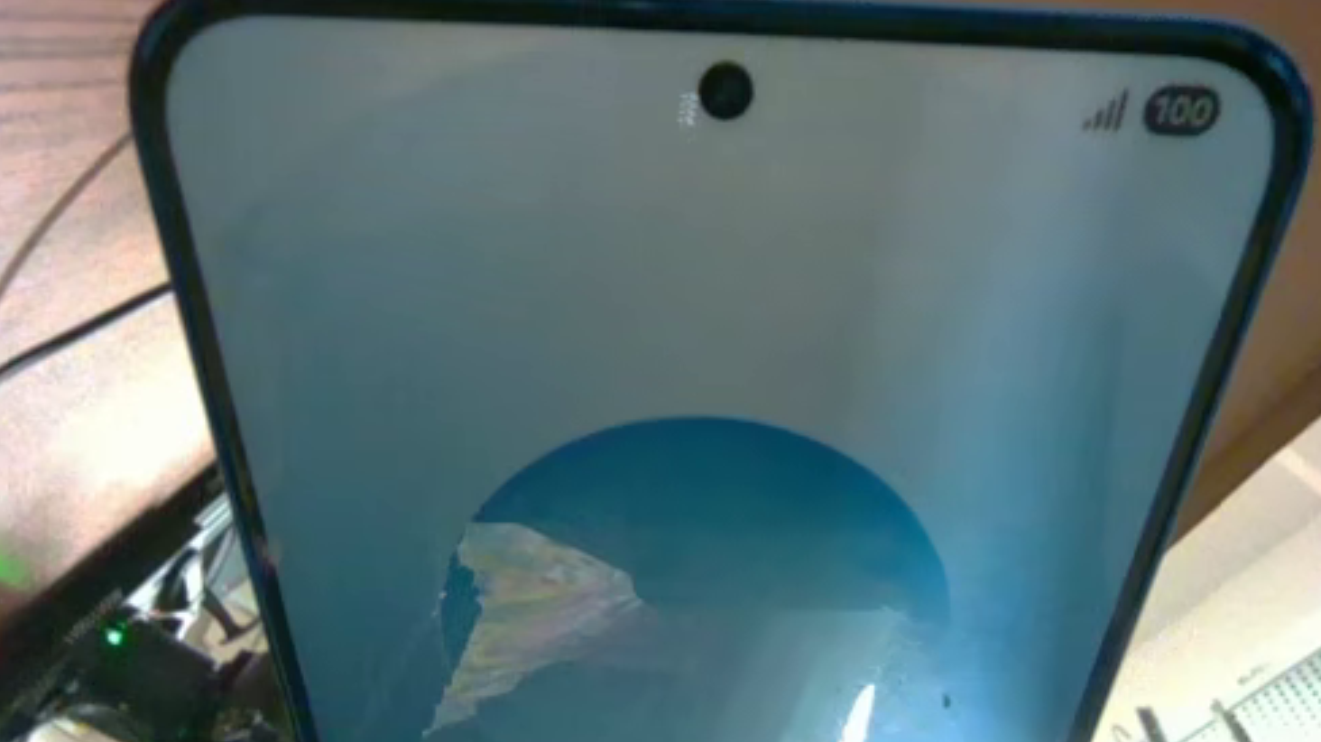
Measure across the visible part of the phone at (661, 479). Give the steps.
Physical span ~ 8.0 cm
Endpoints: (228, 479), (1184, 479)
Span in pixels = 1184 - 228 = 956 px
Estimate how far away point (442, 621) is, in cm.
8.1
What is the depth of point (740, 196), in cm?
6.3
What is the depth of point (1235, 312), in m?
0.066
